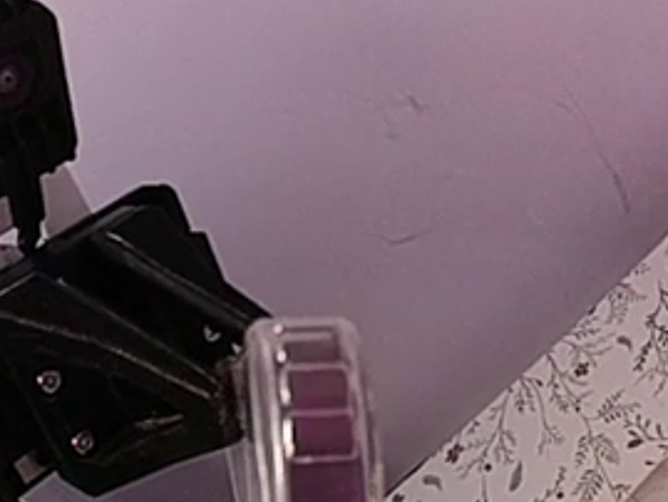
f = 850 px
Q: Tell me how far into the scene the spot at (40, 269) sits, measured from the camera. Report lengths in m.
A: 0.230 m
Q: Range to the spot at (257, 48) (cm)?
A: 62.6 cm
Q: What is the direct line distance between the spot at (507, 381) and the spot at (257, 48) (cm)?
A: 36.1 cm
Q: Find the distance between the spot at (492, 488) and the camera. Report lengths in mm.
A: 583 mm
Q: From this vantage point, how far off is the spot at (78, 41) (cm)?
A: 60.4 cm
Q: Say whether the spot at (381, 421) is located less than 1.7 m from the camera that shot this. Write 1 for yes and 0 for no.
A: 1
